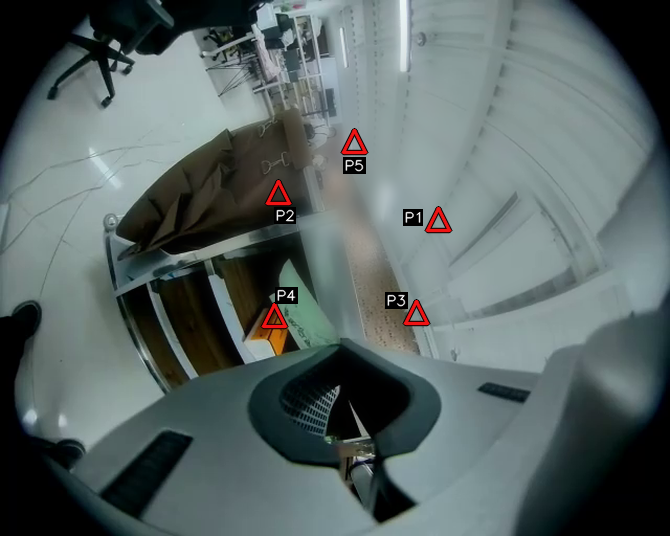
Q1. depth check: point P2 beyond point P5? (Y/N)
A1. N

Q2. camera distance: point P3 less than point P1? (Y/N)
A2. N

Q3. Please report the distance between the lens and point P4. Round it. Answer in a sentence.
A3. Point P4 sits 0.4 m from the camera.

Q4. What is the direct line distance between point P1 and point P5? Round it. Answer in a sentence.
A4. The 3D distance between point P1 and point P5 comes to 3.7 m.

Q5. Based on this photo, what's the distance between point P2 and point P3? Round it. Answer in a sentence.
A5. Measured point to point, point P2 and point P3 are 4.0 m apart.

